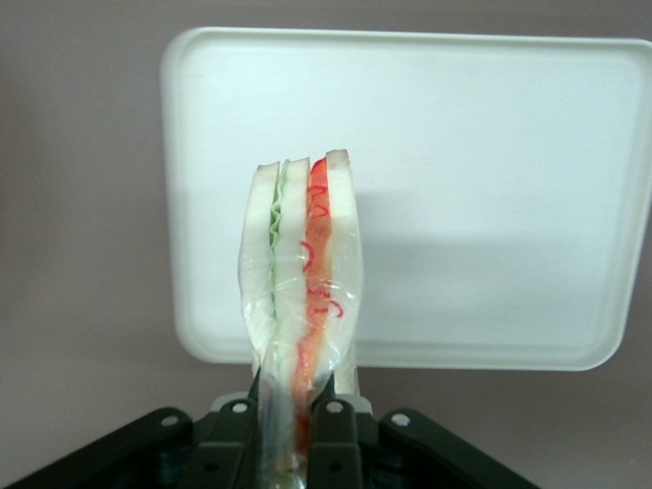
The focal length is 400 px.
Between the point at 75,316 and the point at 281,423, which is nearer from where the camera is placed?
the point at 281,423

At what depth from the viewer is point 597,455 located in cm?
37.1

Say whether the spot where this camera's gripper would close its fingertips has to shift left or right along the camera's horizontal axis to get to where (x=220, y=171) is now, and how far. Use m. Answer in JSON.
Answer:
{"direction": "left", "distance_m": 0.075}

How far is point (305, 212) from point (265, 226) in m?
0.018

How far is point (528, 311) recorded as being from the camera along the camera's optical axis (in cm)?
34.0

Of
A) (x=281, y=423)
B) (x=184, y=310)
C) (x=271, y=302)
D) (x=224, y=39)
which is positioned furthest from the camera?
(x=184, y=310)

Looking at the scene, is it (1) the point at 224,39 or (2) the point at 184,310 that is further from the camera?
(2) the point at 184,310

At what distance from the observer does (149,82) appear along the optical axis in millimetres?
305

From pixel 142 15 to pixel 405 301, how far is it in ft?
1.000

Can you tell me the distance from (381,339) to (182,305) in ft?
0.575

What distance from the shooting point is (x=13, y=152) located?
0.317 metres

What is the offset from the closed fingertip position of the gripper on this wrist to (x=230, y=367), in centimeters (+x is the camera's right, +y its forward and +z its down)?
(-7.6, 19.2, 5.3)

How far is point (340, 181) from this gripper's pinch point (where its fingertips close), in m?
0.088

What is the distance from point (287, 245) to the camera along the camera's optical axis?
0.160 m

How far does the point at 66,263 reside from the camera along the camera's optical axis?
1.104 feet

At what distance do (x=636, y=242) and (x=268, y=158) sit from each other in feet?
1.018

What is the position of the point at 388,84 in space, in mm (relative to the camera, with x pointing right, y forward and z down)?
(46, 303, -127)

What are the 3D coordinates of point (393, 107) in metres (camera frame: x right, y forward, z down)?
(0.050, 0.306, -0.111)

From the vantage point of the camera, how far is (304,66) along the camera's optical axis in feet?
0.986

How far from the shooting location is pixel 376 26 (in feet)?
0.968

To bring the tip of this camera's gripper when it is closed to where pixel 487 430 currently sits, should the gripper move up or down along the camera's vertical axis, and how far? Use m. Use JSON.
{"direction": "down", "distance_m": 0.116}

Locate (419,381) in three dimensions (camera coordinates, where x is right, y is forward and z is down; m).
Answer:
(0.082, 0.356, 0.119)

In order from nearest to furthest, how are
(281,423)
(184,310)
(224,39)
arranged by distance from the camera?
1. (281,423)
2. (224,39)
3. (184,310)

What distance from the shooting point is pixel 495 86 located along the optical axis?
0.302 m

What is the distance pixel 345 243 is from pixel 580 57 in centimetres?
27.0

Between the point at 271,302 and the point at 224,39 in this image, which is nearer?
the point at 271,302

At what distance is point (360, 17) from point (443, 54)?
0.069 metres
